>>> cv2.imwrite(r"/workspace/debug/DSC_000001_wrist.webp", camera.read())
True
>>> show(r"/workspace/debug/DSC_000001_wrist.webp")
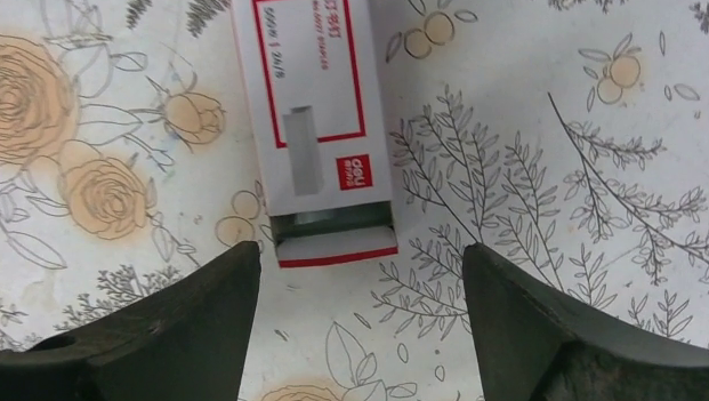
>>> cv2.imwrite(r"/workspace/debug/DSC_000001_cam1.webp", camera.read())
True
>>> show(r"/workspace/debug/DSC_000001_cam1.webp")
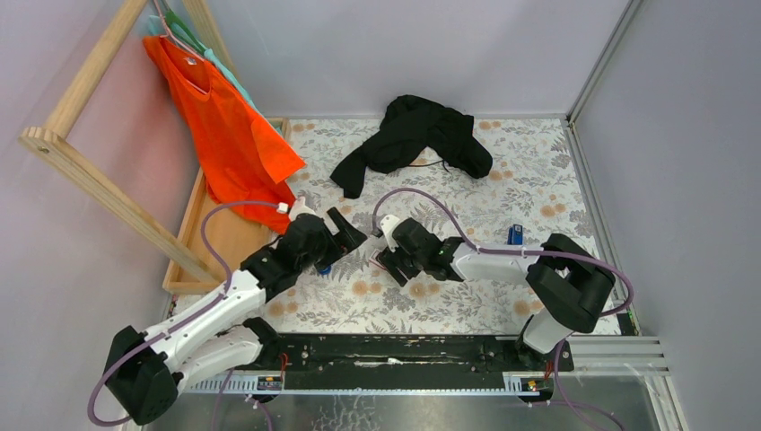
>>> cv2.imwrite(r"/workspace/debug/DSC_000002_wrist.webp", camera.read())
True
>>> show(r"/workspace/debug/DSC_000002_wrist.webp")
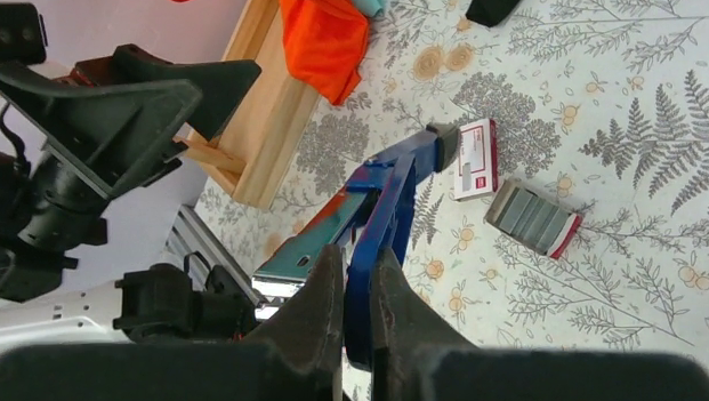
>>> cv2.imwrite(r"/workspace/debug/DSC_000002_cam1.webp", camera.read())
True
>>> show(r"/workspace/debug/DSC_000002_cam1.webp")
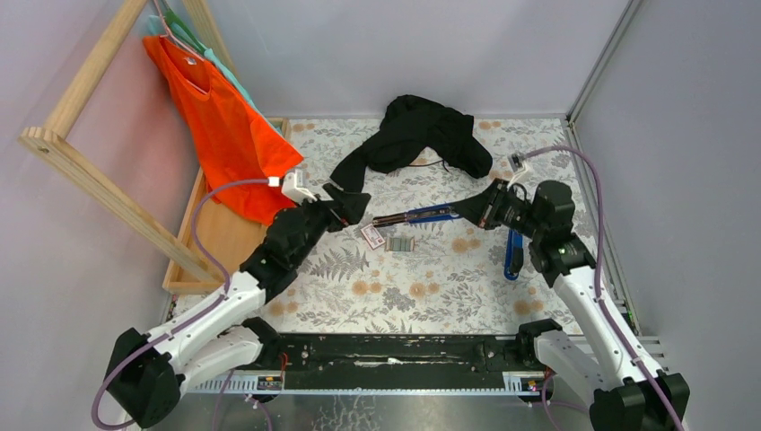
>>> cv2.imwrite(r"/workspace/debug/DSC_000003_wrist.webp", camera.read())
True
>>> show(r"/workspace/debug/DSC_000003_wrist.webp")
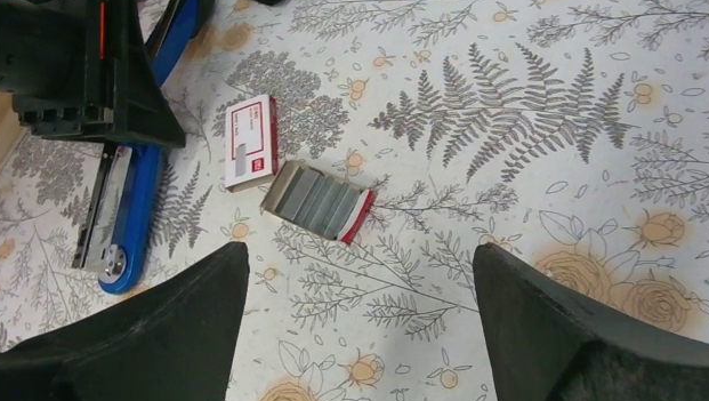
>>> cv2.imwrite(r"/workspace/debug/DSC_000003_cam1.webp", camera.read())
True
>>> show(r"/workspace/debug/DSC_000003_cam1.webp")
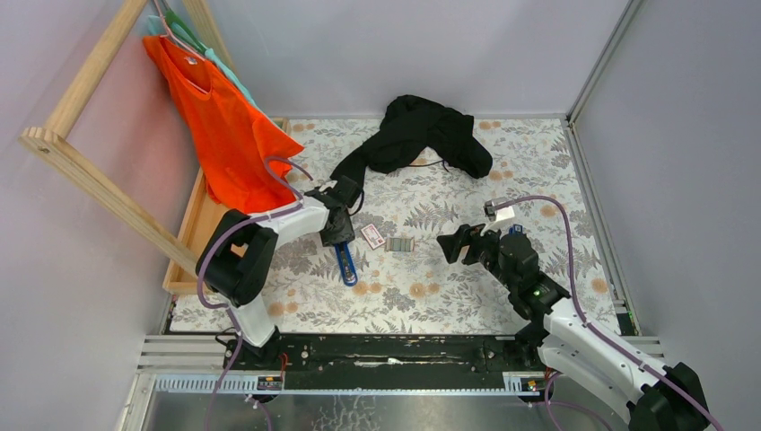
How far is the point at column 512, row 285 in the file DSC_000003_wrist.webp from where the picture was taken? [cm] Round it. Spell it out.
eleven centimetres
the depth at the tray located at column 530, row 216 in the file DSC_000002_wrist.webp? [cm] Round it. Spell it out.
thirty-nine centimetres
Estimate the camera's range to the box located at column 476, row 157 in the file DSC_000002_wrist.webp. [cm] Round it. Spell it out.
forty-three centimetres
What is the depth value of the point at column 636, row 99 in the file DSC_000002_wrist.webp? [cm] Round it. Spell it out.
thirty-five centimetres
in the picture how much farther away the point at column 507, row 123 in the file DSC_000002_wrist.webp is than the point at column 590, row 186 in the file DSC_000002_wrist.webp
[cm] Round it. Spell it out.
seven centimetres
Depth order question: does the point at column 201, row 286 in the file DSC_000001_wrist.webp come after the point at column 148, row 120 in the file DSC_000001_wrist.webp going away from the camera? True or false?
false
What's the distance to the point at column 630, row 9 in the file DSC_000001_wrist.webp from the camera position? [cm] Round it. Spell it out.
fifteen centimetres
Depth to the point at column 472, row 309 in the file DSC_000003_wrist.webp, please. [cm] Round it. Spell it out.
twenty-seven centimetres
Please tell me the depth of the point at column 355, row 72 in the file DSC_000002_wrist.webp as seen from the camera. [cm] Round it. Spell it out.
sixty centimetres
